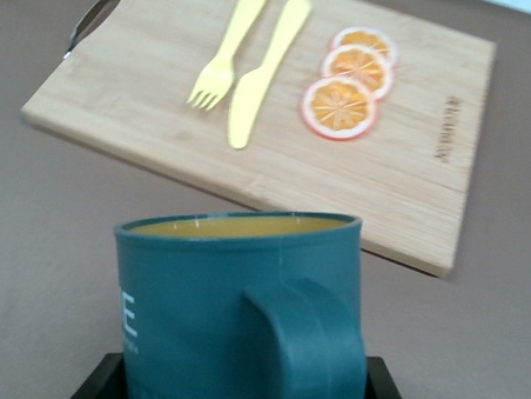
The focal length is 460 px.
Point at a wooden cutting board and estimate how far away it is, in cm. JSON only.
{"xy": [113, 98], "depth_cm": 34.5}
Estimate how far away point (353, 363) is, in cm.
9.2
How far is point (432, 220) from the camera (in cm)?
31.9
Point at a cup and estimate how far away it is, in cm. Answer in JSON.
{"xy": [243, 352], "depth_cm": 9.9}
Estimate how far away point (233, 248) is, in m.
0.097
